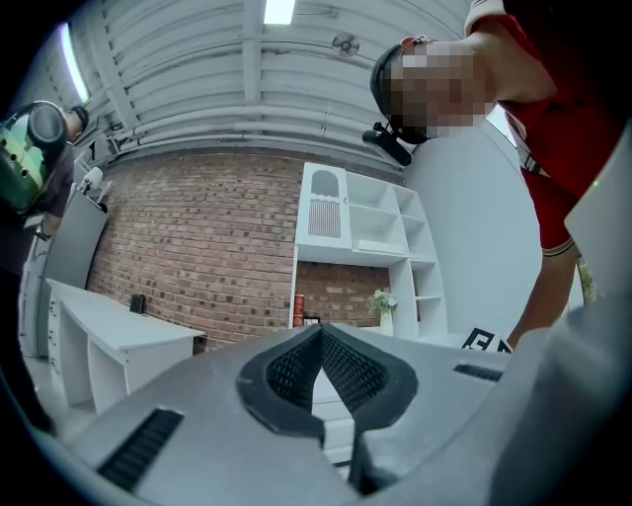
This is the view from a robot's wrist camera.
* **brick wall (x, y):** <198, 248>
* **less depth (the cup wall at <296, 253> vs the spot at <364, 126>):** no cup wall in this image
